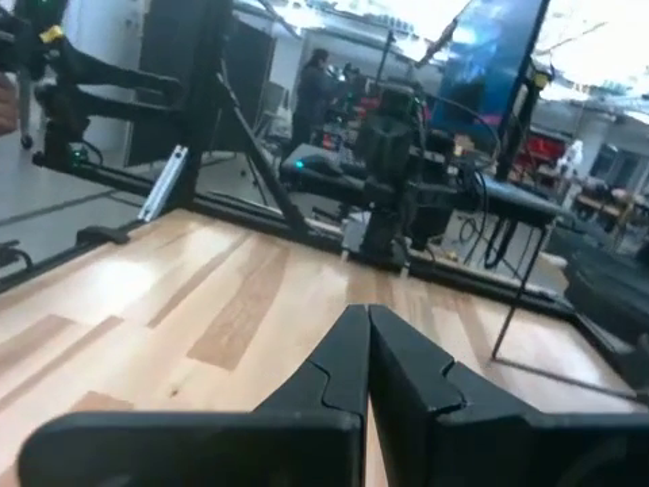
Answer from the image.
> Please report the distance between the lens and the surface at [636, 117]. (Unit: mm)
Close to 4067 mm.
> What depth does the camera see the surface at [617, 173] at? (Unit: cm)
Roughly 415.5 cm from the viewpoint.
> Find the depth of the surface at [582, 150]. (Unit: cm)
The camera is 428.8 cm from the surface at [582, 150].
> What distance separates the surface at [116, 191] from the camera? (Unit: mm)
The surface at [116, 191] sits about 815 mm away.
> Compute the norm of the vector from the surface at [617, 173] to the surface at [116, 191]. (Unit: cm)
Around 464.3 cm.
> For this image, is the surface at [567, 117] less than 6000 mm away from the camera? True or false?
true
